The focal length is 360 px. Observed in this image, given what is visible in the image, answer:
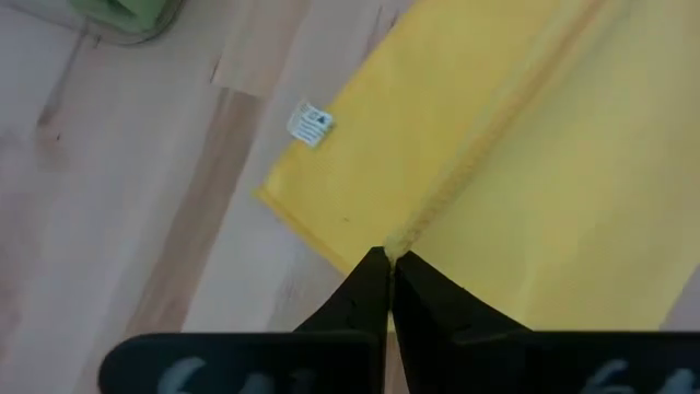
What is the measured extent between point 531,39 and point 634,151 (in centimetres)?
8.3

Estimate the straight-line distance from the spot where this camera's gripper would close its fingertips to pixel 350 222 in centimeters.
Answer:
8.4

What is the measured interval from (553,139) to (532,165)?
1.9 cm

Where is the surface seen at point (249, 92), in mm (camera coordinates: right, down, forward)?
(-61, -64, 208)

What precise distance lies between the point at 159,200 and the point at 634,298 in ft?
0.845

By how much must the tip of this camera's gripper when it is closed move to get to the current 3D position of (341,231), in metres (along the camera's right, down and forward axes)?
(-0.016, -0.003, 0.082)

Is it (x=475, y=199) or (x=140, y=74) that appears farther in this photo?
(x=140, y=74)

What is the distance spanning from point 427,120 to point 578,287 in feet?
0.381

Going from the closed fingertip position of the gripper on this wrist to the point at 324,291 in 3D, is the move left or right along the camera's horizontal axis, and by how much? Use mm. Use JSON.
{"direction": "left", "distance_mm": 25}

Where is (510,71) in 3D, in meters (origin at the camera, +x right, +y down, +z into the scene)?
(0.088, -0.073, 0.198)

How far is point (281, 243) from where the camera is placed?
0.632 ft

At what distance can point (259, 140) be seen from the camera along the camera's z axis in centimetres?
20.2

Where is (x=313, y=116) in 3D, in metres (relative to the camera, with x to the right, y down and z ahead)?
(-0.023, -0.048, 0.203)

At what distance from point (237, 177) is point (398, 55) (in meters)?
0.117

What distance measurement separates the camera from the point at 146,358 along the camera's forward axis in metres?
0.035

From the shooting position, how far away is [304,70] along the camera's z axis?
20.8 cm

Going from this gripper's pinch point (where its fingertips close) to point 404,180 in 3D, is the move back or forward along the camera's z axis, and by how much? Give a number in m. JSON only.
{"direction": "forward", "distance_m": 0.085}

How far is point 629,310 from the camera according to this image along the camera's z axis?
176 millimetres

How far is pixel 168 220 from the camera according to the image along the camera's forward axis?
19.7 cm

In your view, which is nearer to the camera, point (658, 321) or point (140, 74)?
point (658, 321)

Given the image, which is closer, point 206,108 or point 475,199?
point 475,199

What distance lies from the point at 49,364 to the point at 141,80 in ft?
0.545

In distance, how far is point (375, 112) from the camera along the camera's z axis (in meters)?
0.202

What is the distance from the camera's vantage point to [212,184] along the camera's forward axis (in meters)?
0.200

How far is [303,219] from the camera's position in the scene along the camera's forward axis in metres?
0.194
